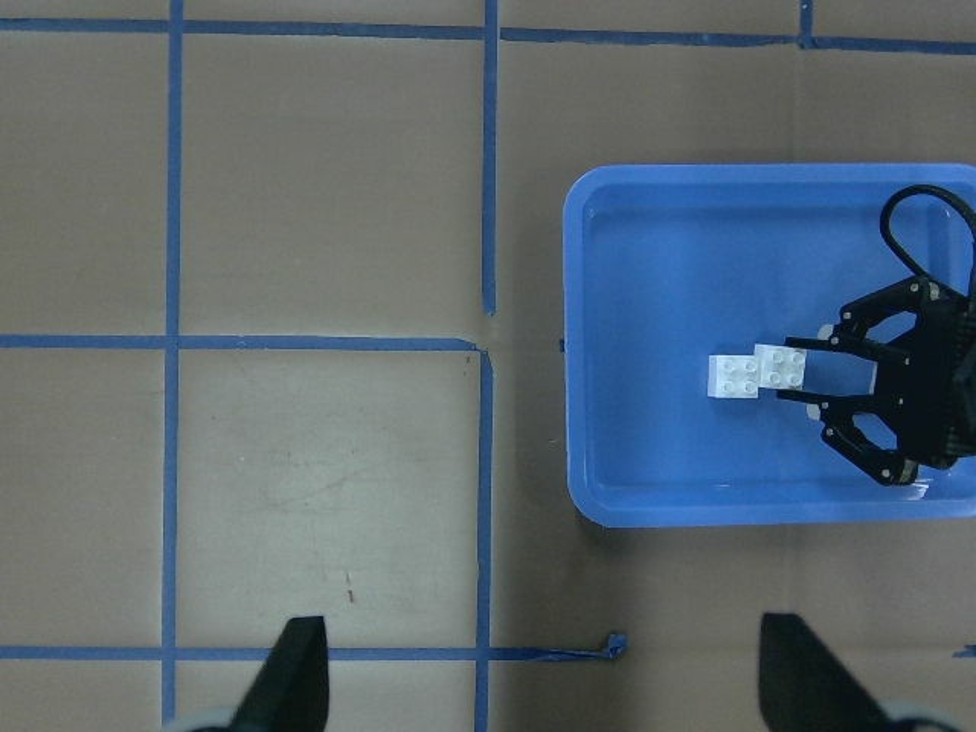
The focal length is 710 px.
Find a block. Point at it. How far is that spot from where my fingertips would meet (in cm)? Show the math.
Where the fingertips would meet: at (546, 621), depth ~ 16.0 cm
Block: at (734, 374), depth ~ 53.1 cm
Forward = object depth - fingertip depth = 53.1 - 16.0 = 37.1 cm
Right of the fingertips ~ 16.8 cm
Down from the fingertips ~ -5.1 cm
Distance = sqrt(forward**2 + right**2 + down**2) = sqrt(37.1**2 + 16.8**2 + (-5.1)**2) = 41.0 cm
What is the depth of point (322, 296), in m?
0.542
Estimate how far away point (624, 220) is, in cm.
54.8
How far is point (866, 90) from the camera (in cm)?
55.3
